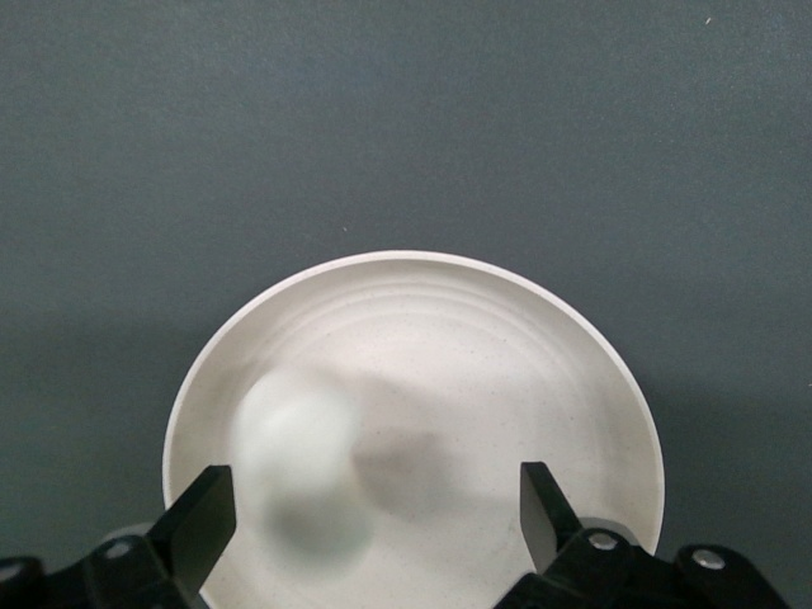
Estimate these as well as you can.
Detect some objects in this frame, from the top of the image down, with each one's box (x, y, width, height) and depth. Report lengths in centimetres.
- white plate: [164, 251, 500, 358]; 20.4 cm
- white egg: [231, 369, 139, 194]; 21.3 cm

